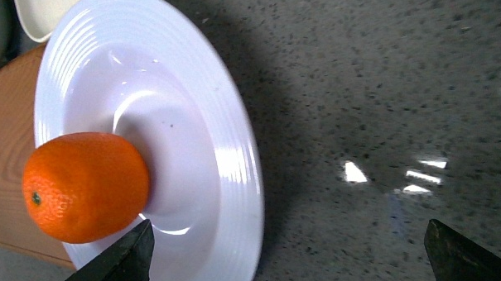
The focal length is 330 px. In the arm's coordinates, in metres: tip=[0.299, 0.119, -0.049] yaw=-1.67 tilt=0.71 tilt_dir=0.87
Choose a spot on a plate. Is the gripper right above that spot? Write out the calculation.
Plate: at (231, 159)
Spot straight below the gripper: (355, 185)
Offset right in the image ~ -0.046 m
Offset up in the image ~ 0.011 m
Image right, in the arm's axes = (cos(yaw), sin(yaw)) = (cos(-1.67), sin(-1.67)) = (-0.099, -0.995)
Image up, in the arm's axes = (-sin(yaw), cos(yaw)) = (0.995, -0.099)
Move = offset right * image right + offset up * image up = -0.046 * (-0.099, -0.995) + 0.011 * (0.995, -0.099) = (0.015, 0.045) m
Target = tip + move = (0.299, 0.119) + (0.015, 0.045) = (0.314, 0.164) m
Distance to move = sqrt(0.015**2 + 0.045**2) = 0.047 m
Lined up (within 0.02 m)? 0.047 >= 0.02, so no
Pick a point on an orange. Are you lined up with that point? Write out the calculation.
Orange: at (85, 188)
Spot straight below the gripper: (355, 185)
Offset right in the image ~ -0.133 m
Offset up in the image ~ -0.011 m
Image right, in the arm's axes = (cos(yaw), sin(yaw)) = (cos(-1.67), sin(-1.67)) = (-0.099, -0.995)
Image up, in the arm's axes = (-sin(yaw), cos(yaw)) = (0.995, -0.099)
Move = offset right * image right + offset up * image up = -0.133 * (-0.099, -0.995) + (-0.011) * (0.995, -0.099) = (0.002, 0.133) m
Target = tip + move = (0.299, 0.119) + (0.002, 0.133) = (0.301, 0.252) m
Distance to move = sqrt(0.002**2 + 0.133**2) = 0.133 m
Lined up (within 0.02 m)? 0.133 >= 0.02, so no
